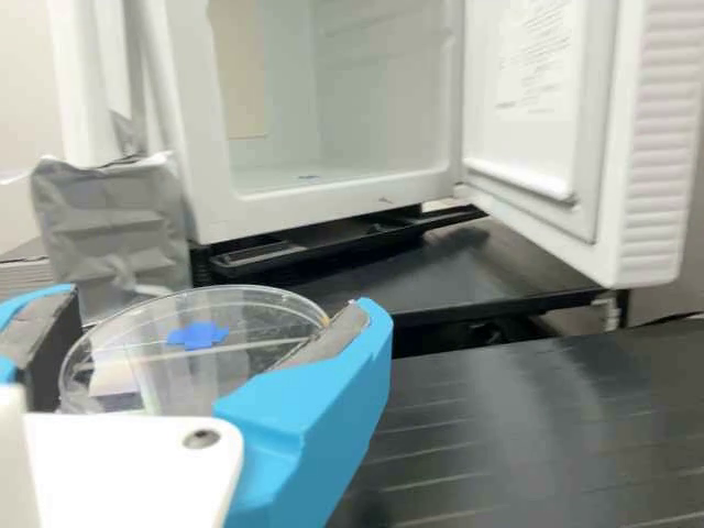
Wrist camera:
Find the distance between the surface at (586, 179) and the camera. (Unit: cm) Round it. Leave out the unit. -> 27
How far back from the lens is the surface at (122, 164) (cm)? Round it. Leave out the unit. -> 36
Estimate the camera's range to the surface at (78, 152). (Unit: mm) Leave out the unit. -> 329
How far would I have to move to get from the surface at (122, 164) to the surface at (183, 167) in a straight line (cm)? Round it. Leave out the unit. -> 4
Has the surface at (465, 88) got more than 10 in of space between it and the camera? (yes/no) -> Yes.
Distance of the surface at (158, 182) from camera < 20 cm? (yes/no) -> No.
